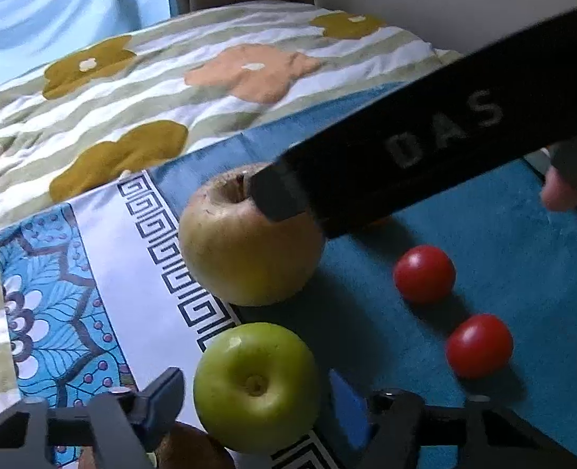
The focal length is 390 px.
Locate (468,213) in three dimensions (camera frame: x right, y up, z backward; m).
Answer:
(0.125, 0.018, -0.254)

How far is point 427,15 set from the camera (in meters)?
1.025

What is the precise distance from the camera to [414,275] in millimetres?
193

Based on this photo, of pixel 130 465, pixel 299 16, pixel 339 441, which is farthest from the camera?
pixel 299 16

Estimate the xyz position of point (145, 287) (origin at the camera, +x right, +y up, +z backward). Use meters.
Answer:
(-0.081, -0.029, -0.212)

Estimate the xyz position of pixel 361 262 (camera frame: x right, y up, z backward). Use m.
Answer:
(0.042, -0.016, -0.224)

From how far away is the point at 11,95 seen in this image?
82.1 centimetres

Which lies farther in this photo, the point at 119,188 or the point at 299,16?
the point at 299,16

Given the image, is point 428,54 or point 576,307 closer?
point 576,307

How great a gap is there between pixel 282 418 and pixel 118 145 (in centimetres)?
61.9

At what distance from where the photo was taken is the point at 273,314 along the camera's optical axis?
0.201 m

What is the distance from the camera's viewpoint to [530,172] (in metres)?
0.285

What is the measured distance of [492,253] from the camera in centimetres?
23.0

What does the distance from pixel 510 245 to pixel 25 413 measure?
271 millimetres

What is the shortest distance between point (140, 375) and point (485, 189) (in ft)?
0.866

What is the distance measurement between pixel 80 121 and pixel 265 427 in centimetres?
78.1

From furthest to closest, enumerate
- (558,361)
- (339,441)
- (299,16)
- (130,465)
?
(299,16), (558,361), (339,441), (130,465)

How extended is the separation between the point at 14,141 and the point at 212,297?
0.776 meters

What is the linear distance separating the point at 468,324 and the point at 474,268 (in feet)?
0.195

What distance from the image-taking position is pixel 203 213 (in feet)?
0.565

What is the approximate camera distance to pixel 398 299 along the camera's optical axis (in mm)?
207

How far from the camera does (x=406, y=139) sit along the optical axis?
7.0cm

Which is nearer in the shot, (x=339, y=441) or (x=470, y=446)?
(x=470, y=446)
